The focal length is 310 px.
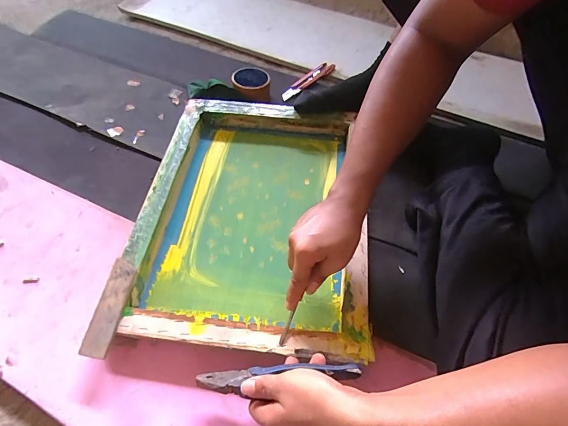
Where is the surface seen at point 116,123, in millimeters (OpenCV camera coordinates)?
(-354, -191, 667)

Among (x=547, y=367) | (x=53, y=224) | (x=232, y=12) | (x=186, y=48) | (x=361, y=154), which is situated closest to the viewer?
(x=547, y=367)

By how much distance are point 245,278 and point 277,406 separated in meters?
0.22

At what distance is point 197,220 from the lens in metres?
0.55

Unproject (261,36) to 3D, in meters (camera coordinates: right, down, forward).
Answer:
(-0.059, -0.469, 0.834)

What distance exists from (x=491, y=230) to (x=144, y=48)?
2.843 feet

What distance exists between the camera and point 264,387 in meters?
0.33

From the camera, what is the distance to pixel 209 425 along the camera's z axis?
0.39 m

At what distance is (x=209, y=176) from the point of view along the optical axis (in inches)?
23.46

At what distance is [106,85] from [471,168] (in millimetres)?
793

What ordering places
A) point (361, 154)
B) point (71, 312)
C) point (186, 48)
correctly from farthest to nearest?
1. point (186, 48)
2. point (71, 312)
3. point (361, 154)

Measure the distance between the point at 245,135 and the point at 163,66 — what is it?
12.62 inches

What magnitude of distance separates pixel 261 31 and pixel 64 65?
20.25 inches

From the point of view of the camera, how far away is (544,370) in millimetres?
260

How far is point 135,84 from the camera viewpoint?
2.401ft

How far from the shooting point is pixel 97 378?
420mm

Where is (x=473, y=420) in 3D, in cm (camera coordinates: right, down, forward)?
(15.1, 16.5, 24.6)

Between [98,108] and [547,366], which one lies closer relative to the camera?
[547,366]

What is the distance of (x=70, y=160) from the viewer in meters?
0.62

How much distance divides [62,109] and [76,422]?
2.009 ft

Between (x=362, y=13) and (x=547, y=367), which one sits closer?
(x=547, y=367)

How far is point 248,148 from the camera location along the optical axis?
63.5cm

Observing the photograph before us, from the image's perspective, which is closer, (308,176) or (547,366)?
(547,366)
